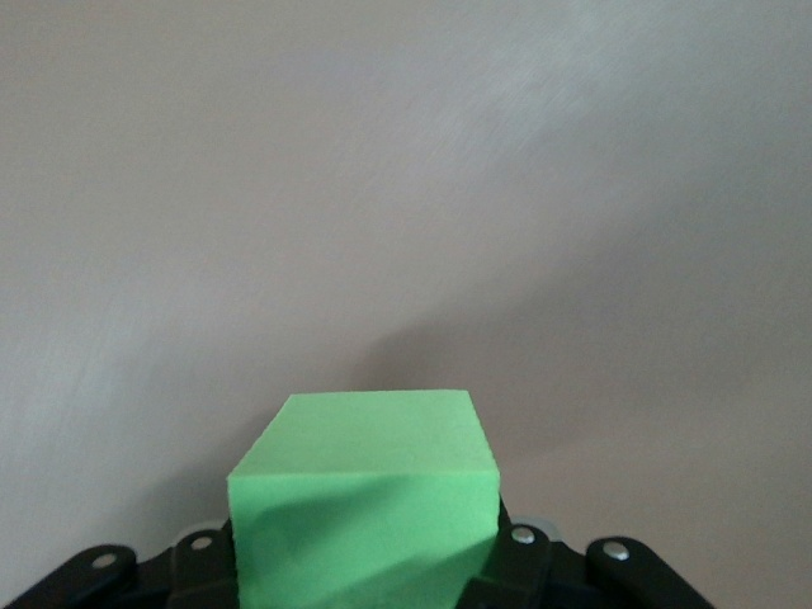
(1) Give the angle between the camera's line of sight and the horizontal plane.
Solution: approx. 83 degrees
